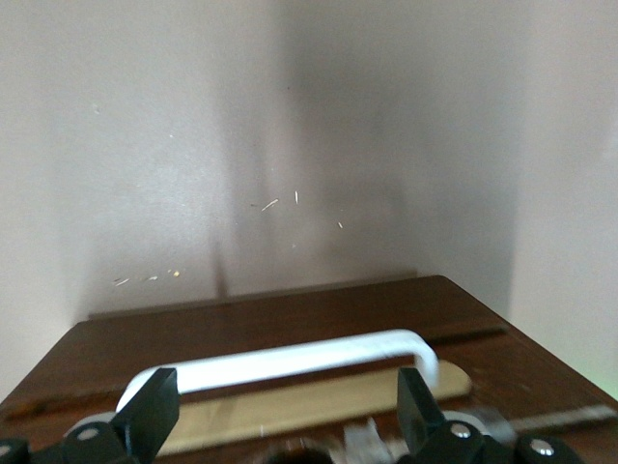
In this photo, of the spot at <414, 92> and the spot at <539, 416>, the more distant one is the spot at <414, 92>.
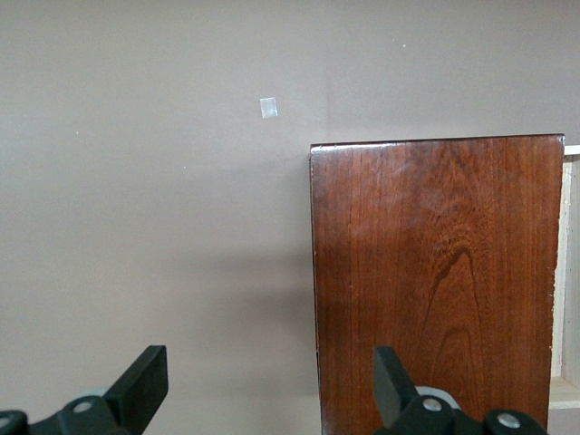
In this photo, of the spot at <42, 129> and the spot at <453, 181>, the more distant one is the spot at <42, 129>.
